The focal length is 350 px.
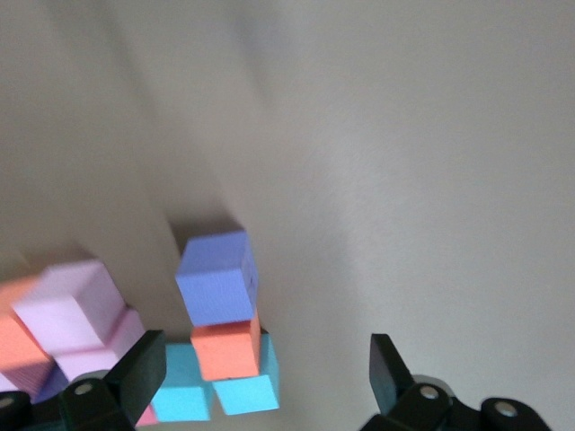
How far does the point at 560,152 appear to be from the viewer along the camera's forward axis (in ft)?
1.05

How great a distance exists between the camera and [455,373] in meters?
0.46

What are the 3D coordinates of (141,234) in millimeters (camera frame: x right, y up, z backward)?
(-150, -16, -350)

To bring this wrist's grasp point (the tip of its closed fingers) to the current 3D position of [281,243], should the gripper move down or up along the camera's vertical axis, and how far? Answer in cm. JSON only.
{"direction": "up", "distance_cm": 3.7}

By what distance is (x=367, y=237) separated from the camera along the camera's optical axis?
35.9cm

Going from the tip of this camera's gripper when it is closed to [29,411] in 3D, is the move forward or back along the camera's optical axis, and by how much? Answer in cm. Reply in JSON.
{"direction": "back", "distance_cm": 6.5}

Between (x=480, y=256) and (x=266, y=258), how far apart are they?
0.23 meters

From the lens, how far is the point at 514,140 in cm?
31.4

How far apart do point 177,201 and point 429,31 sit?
26.1 centimetres

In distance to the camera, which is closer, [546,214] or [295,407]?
[546,214]

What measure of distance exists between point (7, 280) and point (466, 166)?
0.49 m

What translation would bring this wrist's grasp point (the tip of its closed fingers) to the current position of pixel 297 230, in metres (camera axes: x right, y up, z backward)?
(0.018, 0.051, -0.188)

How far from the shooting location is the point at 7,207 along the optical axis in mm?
332

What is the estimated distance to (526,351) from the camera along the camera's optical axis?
1.460 ft

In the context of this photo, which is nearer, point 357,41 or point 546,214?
point 357,41

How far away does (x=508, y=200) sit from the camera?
34.3 cm

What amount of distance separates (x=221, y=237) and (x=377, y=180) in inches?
6.37

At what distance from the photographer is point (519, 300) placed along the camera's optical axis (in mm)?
404

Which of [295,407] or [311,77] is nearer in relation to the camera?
[311,77]

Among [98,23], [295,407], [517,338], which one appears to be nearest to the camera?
[98,23]

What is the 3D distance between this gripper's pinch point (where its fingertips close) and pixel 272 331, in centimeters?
26.2

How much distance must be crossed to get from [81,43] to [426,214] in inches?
13.22

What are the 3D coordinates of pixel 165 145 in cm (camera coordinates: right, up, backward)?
(-11.0, 6.6, -30.8)

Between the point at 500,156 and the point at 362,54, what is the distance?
0.16 m

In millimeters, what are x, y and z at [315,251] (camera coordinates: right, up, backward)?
(27, -34, -365)

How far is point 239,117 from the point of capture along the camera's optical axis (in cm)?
29.8

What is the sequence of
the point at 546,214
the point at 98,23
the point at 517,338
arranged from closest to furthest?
the point at 98,23 → the point at 546,214 → the point at 517,338
